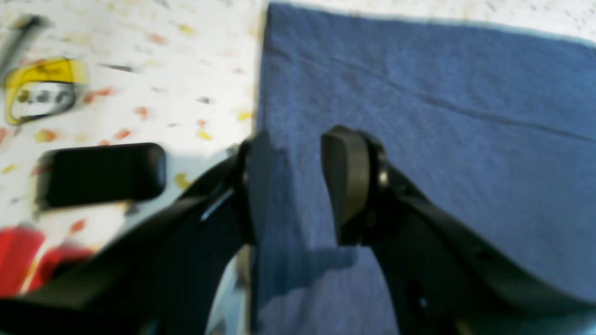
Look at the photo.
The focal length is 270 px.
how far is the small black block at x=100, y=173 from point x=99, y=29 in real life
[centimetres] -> 12.5 centimetres
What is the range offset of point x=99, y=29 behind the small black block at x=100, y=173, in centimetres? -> 4.0 centimetres
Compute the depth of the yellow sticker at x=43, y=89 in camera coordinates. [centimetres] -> 19.9 centimetres
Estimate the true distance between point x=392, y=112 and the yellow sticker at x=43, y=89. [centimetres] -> 26.2 centimetres
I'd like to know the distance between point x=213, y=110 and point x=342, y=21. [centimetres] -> 14.4 centimetres
